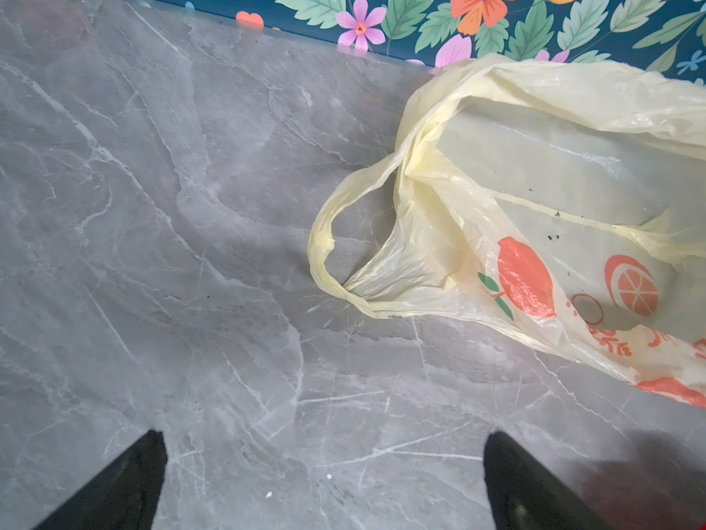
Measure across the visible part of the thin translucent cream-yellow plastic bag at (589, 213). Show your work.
True size ≈ 19.6 cm
Endpoints: (553, 353), (628, 66)
Apparent size = √((628 − 553)² + (353 − 66)²) = 297 px
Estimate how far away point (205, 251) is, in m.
0.257
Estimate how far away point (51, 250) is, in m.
0.236
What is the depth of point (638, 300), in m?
0.324
